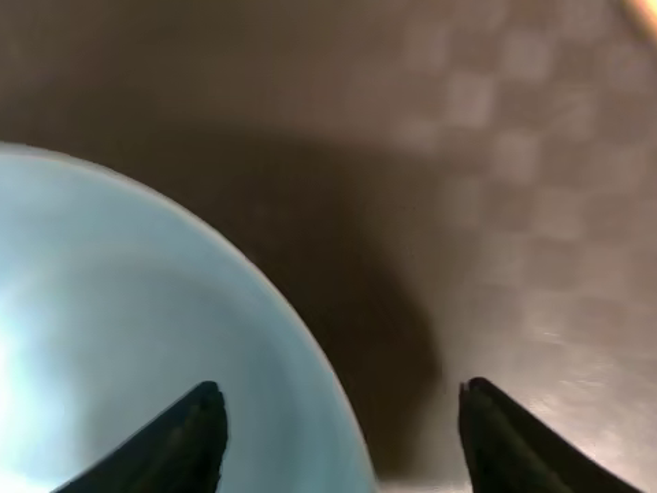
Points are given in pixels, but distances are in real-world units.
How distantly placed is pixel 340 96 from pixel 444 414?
0.080 metres

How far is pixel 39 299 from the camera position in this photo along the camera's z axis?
10.6 centimetres

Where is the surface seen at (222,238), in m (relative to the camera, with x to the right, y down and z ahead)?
(-0.025, -0.002, 0.106)

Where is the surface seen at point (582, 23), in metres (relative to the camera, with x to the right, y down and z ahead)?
(0.061, -0.053, 0.104)

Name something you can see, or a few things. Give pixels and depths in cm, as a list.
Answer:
- light blue bowl [58,341]: 10.6 cm

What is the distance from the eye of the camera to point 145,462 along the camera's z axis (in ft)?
0.207

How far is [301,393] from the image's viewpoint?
0.344ft

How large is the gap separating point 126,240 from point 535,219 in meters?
0.097

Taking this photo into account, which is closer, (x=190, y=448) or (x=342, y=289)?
(x=190, y=448)

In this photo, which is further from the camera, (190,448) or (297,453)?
(297,453)

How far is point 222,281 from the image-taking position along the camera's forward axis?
10.4 centimetres

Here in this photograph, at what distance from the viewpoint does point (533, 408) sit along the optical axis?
0.104 metres

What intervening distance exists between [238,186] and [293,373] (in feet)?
0.151

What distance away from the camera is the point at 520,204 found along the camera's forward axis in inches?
4.12

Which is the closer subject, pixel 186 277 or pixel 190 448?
pixel 190 448

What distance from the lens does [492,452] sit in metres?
0.065

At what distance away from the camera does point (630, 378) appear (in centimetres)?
10.3

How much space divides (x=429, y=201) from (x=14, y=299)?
0.332 ft
